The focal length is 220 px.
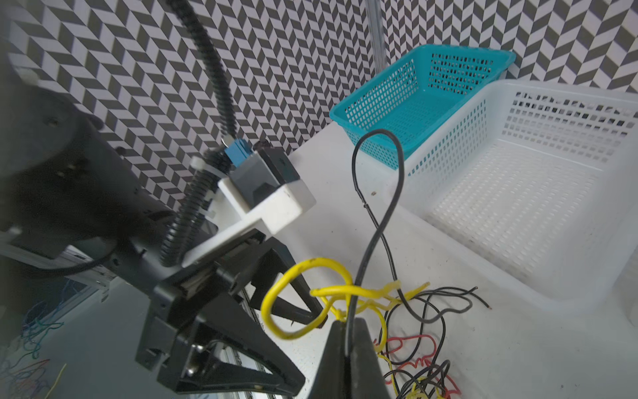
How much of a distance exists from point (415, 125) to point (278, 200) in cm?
56.2

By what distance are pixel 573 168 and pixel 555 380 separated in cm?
33.3

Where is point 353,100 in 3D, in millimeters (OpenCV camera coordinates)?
(43, -253, 575)

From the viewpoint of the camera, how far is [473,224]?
1.302 ft

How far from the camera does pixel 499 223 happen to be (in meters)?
0.382

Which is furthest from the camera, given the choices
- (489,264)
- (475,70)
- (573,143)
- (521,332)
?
(475,70)

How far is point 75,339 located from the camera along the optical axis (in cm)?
52.2

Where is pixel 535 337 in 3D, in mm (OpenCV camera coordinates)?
(250, 156, 280)

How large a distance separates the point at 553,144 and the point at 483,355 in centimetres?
37.8

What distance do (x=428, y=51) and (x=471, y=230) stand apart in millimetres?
481

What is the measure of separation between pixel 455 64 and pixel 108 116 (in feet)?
2.628

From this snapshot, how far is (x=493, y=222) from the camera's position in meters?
0.387

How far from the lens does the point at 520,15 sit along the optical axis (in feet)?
1.436

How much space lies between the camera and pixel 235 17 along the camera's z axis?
0.512m

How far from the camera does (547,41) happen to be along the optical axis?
0.431 m

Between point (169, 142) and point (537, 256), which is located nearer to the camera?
point (537, 256)

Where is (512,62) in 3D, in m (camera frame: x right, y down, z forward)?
(0.358, -0.275, 0.457)

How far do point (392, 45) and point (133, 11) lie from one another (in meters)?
0.657

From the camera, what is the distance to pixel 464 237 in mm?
388

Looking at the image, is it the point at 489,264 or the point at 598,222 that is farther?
the point at 598,222

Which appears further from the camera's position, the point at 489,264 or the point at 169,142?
the point at 169,142

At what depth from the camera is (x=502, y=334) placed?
11.53 inches

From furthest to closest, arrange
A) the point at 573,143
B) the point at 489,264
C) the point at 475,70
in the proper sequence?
the point at 475,70 → the point at 573,143 → the point at 489,264
